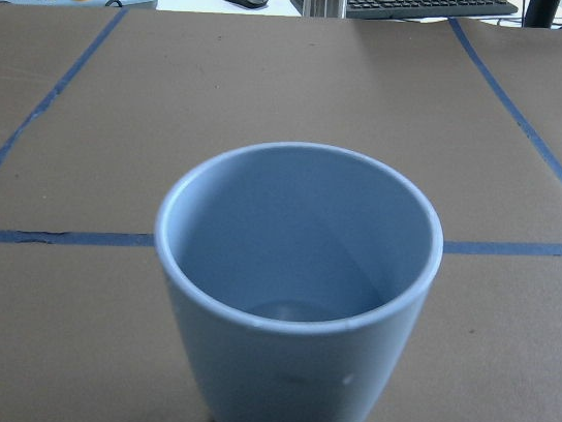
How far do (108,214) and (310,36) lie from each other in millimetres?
343

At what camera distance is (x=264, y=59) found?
0.486 meters

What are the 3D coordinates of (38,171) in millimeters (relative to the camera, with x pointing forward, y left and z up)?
(328, 163, 27)

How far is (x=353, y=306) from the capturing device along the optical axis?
0.187 meters

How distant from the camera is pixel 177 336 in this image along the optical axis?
228 mm

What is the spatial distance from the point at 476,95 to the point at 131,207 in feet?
1.070

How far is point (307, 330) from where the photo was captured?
0.110 m

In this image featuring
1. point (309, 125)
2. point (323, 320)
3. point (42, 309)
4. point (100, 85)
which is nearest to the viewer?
point (323, 320)

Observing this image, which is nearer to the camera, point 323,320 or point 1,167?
point 323,320

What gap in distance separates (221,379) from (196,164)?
223 millimetres

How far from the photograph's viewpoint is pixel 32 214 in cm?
29.4

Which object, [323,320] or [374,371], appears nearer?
[374,371]

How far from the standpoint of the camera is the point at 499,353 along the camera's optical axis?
0.741 ft

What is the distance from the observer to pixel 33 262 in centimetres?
26.3

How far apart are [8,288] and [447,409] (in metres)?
0.221

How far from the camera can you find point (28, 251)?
269mm

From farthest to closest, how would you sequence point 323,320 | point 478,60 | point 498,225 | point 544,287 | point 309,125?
point 478,60
point 309,125
point 498,225
point 544,287
point 323,320

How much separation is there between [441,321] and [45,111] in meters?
0.339

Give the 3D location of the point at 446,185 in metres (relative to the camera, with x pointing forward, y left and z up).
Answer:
(0.329, -0.115, 0.018)

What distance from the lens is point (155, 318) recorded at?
0.776 ft

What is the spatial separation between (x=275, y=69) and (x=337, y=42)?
0.102 m

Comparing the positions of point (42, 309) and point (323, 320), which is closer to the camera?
point (323, 320)

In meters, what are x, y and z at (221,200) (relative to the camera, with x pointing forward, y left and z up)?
(0.163, 0.020, 0.004)
